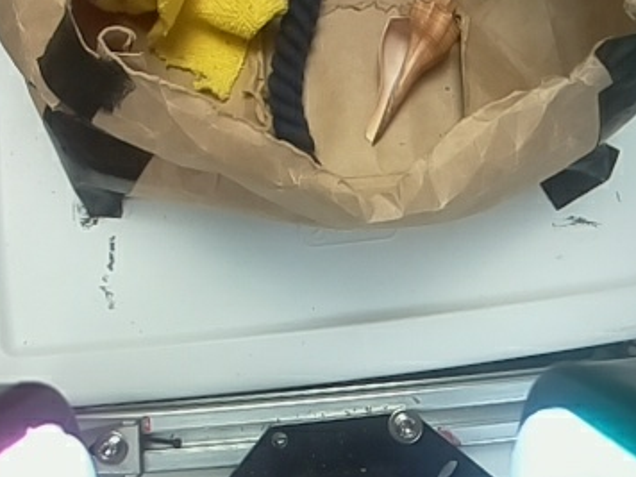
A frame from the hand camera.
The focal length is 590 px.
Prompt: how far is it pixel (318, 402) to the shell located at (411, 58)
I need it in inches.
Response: about 6.8 inches

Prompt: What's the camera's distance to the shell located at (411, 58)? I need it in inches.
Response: about 11.2 inches

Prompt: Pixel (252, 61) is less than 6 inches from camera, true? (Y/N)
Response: N

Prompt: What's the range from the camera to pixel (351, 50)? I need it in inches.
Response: about 11.4 inches

